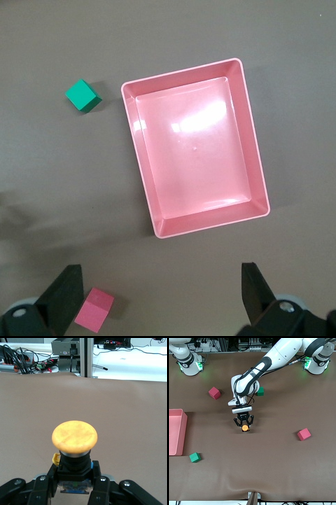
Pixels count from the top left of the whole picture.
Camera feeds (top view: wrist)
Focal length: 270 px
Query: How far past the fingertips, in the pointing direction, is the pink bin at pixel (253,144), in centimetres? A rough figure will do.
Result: Approx. 39 centimetres
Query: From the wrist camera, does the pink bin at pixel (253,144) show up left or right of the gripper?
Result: Right
